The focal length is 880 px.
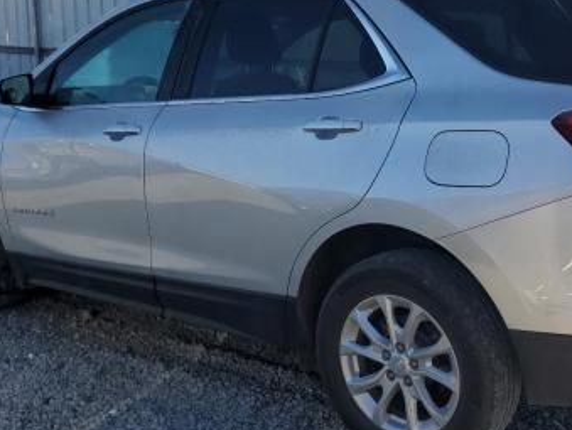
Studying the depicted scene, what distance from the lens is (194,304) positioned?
3.78 metres

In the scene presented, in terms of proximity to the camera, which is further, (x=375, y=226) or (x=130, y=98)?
(x=130, y=98)

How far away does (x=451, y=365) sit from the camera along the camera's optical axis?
2918 millimetres

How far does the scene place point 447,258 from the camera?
2.91 meters

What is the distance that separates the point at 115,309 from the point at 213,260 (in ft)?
5.17

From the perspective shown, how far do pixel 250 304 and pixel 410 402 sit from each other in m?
0.82

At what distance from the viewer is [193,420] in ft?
11.8

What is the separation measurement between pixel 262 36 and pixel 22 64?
9.41 m

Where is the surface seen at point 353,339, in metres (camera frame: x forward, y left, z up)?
(3.18, -0.24, -0.45)

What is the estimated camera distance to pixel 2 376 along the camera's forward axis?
13.6 ft

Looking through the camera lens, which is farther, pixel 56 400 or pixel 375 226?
pixel 56 400

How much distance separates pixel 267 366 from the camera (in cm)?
413

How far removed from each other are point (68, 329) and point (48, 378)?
26.3 inches

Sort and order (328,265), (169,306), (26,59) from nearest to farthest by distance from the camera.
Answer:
1. (328,265)
2. (169,306)
3. (26,59)

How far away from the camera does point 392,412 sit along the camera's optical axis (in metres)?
3.16

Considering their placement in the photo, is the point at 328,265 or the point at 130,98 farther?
the point at 130,98

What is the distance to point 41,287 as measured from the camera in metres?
4.81

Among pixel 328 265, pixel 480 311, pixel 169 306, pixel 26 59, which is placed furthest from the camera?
pixel 26 59

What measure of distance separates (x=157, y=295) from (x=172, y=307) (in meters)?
0.09

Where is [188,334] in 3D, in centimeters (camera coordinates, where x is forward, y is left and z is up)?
(459, 50, -61)

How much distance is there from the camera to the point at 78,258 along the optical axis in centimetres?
431

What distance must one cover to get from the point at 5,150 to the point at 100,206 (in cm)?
80

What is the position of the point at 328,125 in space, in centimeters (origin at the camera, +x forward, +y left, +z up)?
(318, -15, 32)
